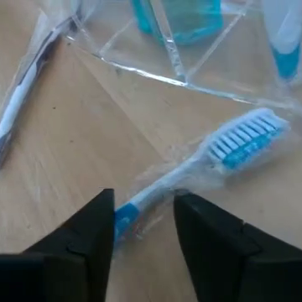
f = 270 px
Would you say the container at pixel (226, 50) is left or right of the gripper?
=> Right
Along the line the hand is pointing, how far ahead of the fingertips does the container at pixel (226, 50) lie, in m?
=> 0.048 m
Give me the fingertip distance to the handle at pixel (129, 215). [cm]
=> 0.9 cm
